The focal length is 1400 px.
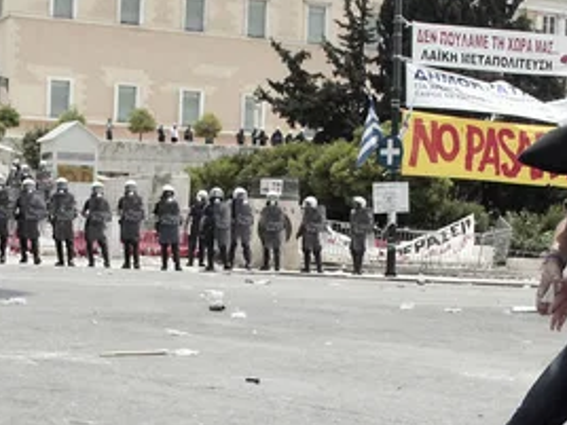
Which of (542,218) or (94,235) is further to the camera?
(542,218)

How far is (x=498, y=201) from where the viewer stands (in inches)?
1545

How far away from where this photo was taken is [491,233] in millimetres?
32659

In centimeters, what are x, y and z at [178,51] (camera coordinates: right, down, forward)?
(-559, -858, 7455)

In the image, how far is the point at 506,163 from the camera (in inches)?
1232

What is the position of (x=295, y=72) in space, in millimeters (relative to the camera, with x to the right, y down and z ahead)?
(361, -4433, 44621)

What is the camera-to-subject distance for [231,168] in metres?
43.9

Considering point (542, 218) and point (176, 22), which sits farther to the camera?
point (176, 22)

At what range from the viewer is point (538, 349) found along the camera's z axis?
12.0 meters

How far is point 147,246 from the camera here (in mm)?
34838

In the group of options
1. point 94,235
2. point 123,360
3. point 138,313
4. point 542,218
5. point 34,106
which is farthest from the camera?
point 34,106

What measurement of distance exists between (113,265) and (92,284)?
43.8 feet

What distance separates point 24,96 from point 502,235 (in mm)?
42887

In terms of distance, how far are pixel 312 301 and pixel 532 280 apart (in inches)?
585

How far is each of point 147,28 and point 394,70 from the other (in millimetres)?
45722

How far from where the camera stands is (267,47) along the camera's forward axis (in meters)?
76.7

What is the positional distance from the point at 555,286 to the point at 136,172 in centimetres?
5441

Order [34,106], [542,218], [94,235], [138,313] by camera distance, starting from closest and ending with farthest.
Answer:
[138,313] → [94,235] → [542,218] → [34,106]

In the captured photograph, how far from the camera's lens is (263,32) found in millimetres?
76328

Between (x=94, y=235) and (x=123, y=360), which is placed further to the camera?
(x=94, y=235)

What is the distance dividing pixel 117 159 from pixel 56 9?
16269 mm

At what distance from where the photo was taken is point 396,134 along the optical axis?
29991mm

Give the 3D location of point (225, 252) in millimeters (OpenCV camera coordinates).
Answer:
(-1227, 847, 29500)
